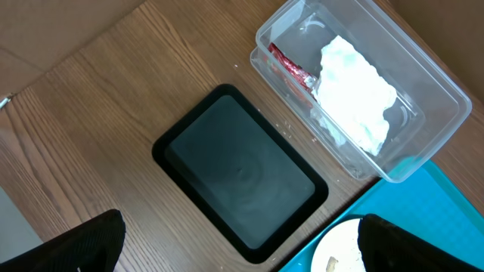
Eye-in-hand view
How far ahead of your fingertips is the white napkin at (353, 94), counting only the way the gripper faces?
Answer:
36.3 centimetres
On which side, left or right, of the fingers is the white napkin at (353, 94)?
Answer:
Right
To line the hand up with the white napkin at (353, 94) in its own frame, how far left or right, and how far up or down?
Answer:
Right 20.0 centimetres, down 5.3 centimetres
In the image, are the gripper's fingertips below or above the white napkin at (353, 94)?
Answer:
Below
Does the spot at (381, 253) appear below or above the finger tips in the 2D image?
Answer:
Below
